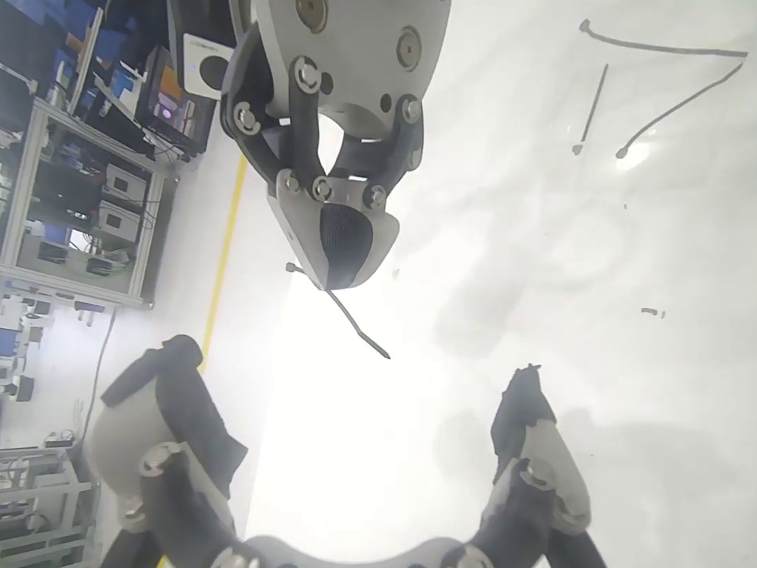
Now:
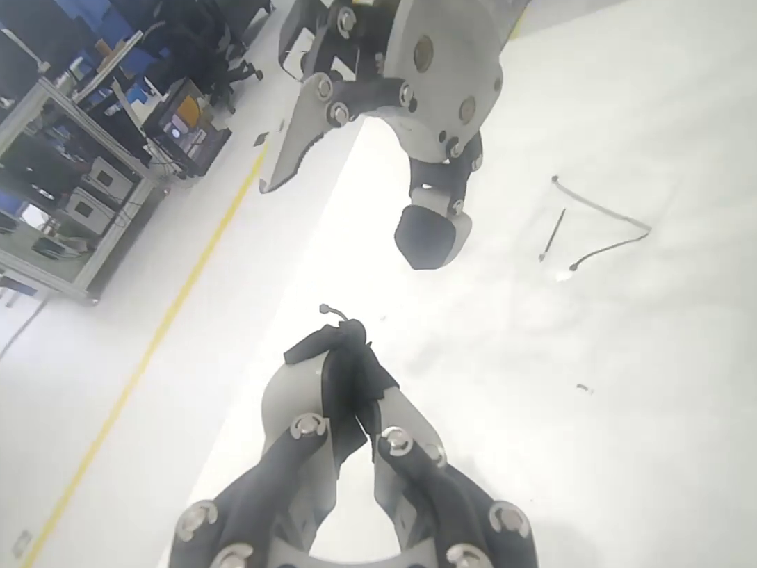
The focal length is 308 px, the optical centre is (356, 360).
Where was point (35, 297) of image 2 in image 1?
[105, 312]
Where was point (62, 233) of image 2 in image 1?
[106, 249]
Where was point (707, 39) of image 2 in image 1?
out of view
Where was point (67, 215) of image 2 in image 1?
[102, 230]
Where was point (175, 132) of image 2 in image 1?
[166, 112]
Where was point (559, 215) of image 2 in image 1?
[600, 79]
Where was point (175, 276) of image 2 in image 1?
[208, 264]
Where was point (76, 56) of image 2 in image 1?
[57, 62]
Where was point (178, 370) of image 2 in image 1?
[234, 353]
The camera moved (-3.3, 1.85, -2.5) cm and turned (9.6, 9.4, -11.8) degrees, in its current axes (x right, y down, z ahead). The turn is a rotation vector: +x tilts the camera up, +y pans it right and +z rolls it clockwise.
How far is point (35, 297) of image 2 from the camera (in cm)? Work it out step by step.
Match in image 1: (105, 312)
Lens distortion: small
Corrected for the turn = (105, 312) rotated by (-9.6, -9.4, 11.8) degrees = (30, 298)
Disparity in x = 30 - 35 = -5 px, too small to triangulate
Depth by eye ≈ 318.9 cm
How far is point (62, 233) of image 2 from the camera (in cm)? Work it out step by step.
Match in image 1: (106, 249)
Lens distortion: small
Corrected for the turn = (106, 249) rotated by (-9.6, -9.4, 11.8) degrees = (57, 235)
Disparity in x = 57 - 62 = -5 px, too small to triangulate
Depth by eye ≈ 241.9 cm
